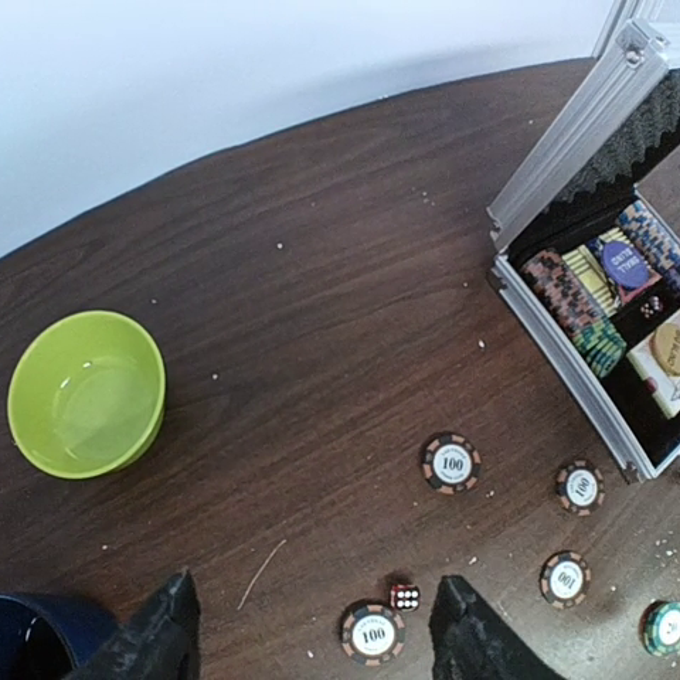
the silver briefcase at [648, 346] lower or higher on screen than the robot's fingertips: higher
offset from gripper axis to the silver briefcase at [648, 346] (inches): 10.6 right; 1.6 down
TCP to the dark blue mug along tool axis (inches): 2.6
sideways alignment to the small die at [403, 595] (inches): 2.2 right
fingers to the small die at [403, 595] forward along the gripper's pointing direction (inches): 4.8
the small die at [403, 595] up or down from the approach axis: down
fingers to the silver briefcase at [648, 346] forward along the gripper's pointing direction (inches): 9.2
